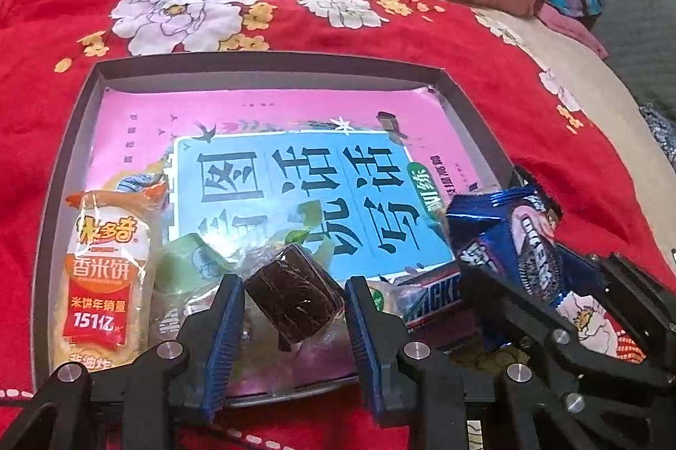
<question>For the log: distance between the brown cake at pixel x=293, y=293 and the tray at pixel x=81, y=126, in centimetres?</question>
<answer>17.9 cm</answer>
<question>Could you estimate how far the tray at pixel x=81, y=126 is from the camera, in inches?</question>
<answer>7.4 in</answer>
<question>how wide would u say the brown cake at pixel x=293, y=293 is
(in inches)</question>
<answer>1.0 in</answer>
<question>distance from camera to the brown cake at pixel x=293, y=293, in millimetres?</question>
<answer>106 mm</answer>
